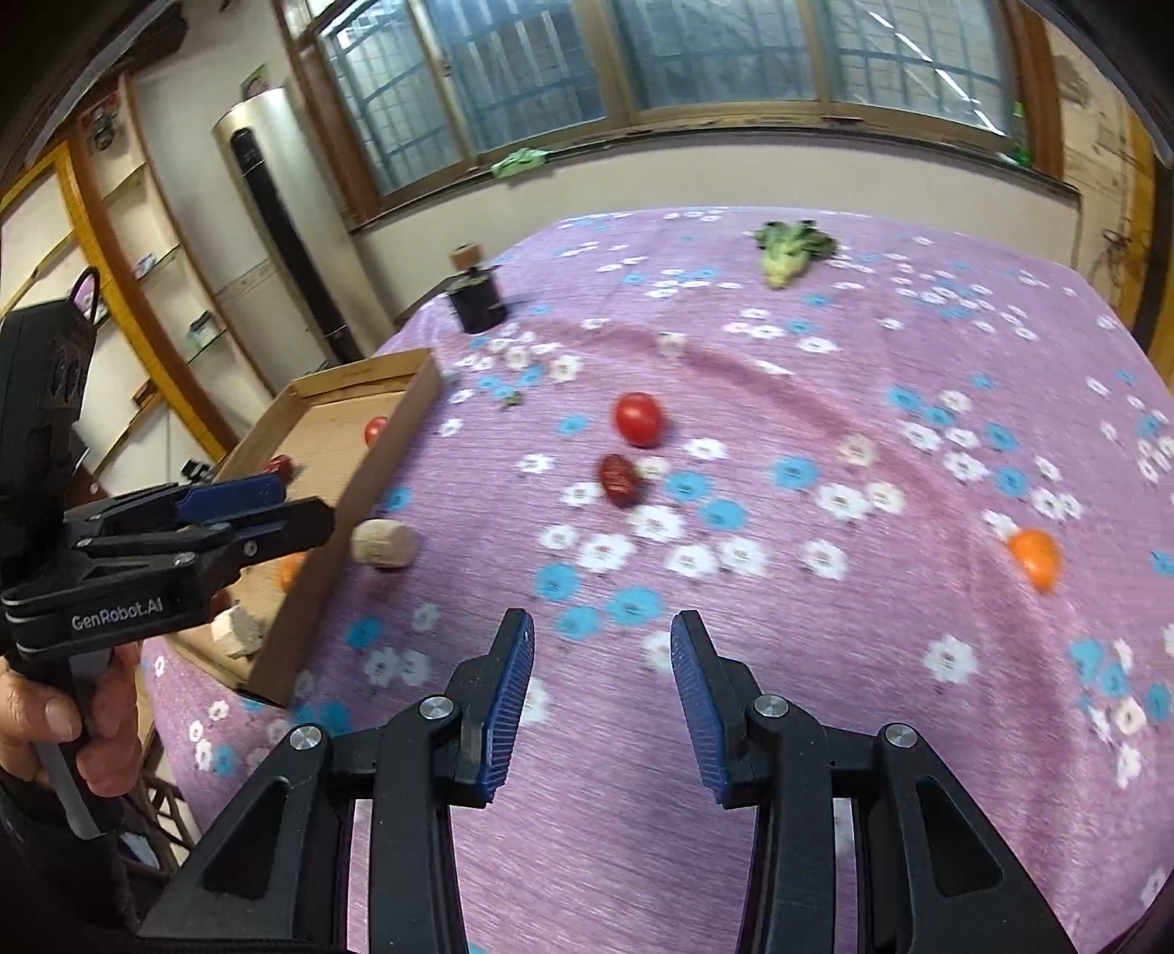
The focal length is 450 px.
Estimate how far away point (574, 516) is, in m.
0.240
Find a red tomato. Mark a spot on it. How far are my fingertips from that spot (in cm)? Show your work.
Where the fingertips would meet: pixel (602, 630), depth ≈ 12.9 cm
Red tomato: pixel (637, 412), depth ≈ 24.5 cm
Ahead = object depth − fingertip depth = 24.5 − 12.9 = 11.6 cm
Right of the fingertips ≈ 2.1 cm
Down from the fingertips ≈ -8.8 cm
Straight-line distance = √(ahead² + right² + down²) = √(11.6² + 2.1² + (-8.8)²) = 14.7 cm
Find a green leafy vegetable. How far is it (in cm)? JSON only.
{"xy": [789, 246], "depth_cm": 36.9}
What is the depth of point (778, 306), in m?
0.336
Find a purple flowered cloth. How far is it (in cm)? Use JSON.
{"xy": [939, 392], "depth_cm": 23.0}
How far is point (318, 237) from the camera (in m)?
1.367
